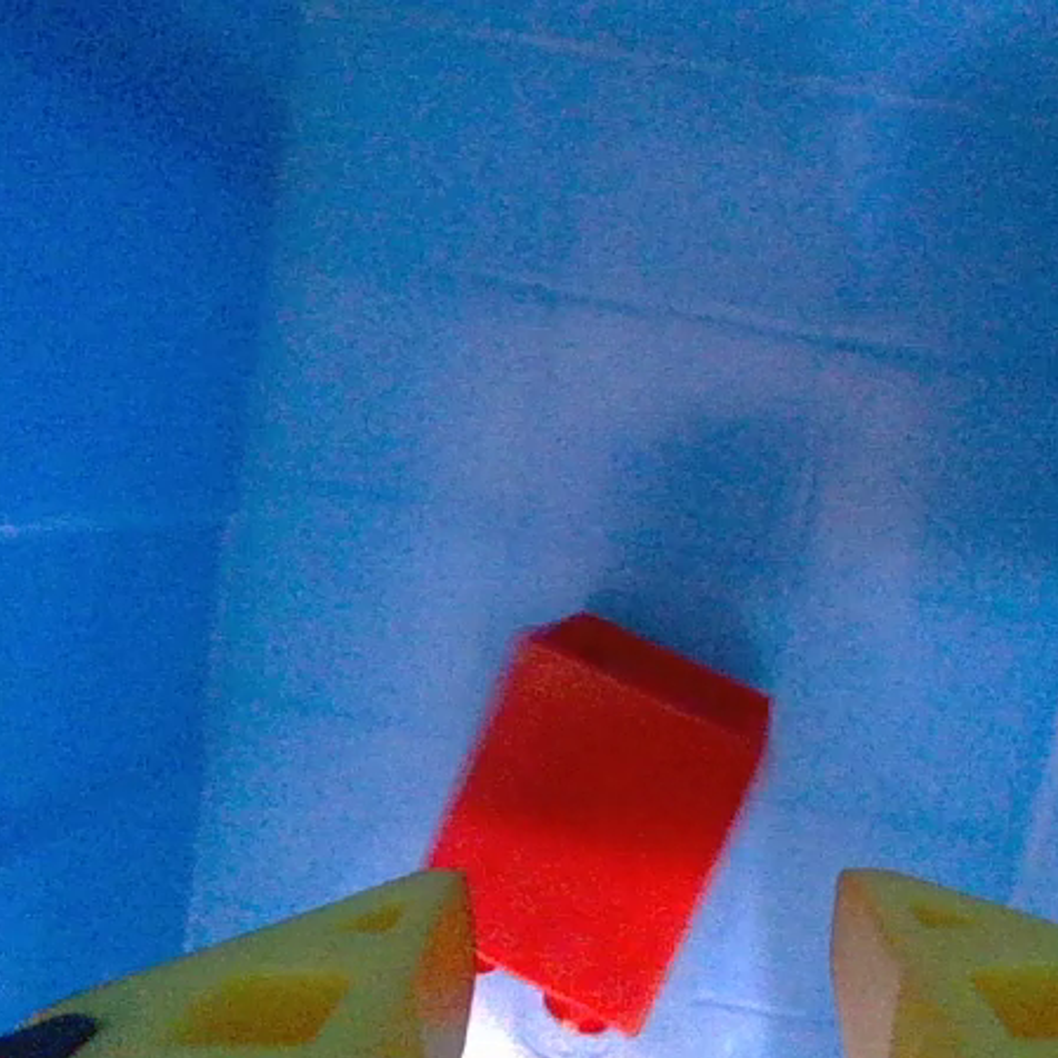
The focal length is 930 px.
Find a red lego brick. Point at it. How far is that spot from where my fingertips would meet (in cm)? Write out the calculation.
Where the fingertips would meet: at (653, 917), depth ≈ 9.3 cm
Red lego brick: at (602, 825), depth ≈ 10.8 cm
Forward = object depth − fingertip depth = 10.8 − 9.3 = 1.5 cm
Right of the fingertips ≈ -0.6 cm
Down from the fingertips ≈ -0.5 cm
Distance = √(forward² + right² + down²) = √(1.5² + (-0.6)² + (-0.5)²) = 1.7 cm
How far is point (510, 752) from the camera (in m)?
0.109
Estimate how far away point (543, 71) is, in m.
0.128
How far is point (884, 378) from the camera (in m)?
0.130
